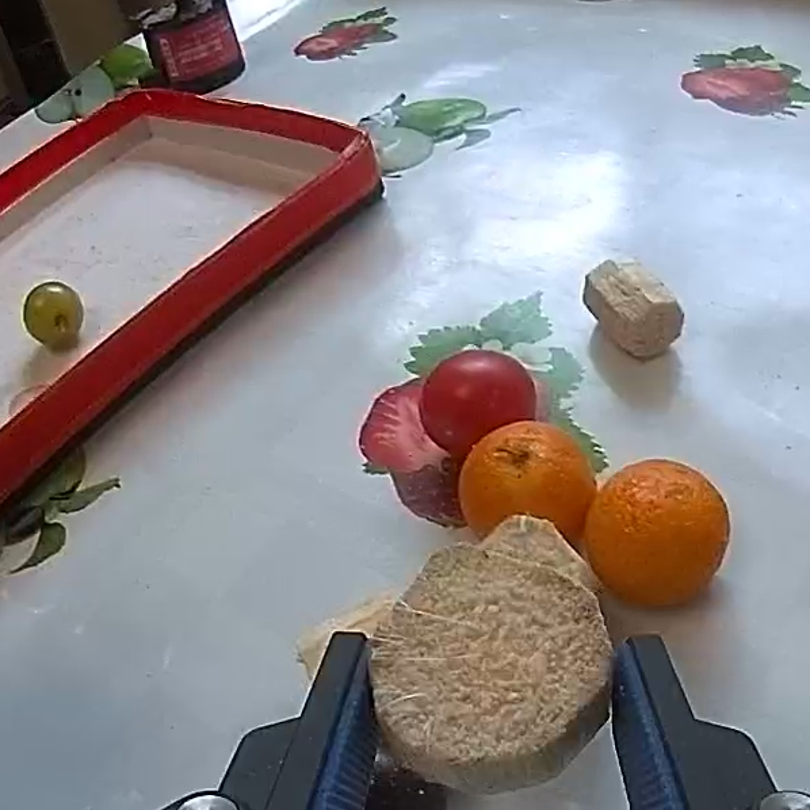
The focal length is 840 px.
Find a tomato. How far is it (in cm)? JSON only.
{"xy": [480, 393], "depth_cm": 22.3}
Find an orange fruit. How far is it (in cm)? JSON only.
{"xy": [660, 527], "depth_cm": 18.4}
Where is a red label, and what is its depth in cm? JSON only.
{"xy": [201, 44], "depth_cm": 45.3}
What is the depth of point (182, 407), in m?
0.273
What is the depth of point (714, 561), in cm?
18.7
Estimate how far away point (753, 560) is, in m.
0.205
